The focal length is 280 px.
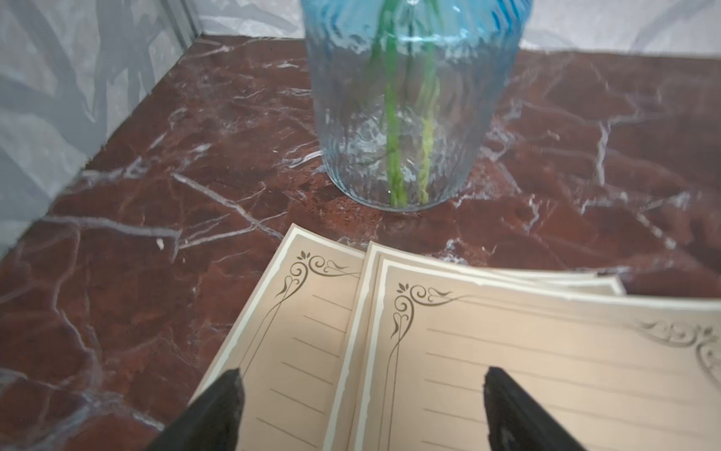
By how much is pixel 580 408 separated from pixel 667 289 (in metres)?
0.10

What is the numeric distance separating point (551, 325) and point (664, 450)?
0.06 metres

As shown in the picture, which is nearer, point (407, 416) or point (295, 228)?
point (407, 416)

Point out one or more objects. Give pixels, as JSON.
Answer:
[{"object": "paper", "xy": [530, 387]}]

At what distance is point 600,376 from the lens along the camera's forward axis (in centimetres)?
14.2

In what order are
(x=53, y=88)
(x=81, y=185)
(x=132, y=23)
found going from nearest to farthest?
(x=81, y=185) → (x=53, y=88) → (x=132, y=23)

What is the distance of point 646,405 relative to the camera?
0.13 meters

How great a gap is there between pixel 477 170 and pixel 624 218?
104mm

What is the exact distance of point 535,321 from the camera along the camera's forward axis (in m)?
0.16

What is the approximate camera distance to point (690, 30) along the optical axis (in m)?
0.34

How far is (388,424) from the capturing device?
0.13 m

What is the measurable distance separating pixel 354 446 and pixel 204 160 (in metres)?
0.22

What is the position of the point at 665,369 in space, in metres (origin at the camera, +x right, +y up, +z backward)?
(0.153, -0.068, -0.141)

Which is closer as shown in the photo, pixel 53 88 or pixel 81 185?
pixel 81 185

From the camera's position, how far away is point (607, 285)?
0.17 metres

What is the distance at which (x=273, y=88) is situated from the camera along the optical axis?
29.4 cm

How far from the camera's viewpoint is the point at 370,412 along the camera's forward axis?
13.5 cm

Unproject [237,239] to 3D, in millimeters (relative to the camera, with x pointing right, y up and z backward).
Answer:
(-83, -8, -192)
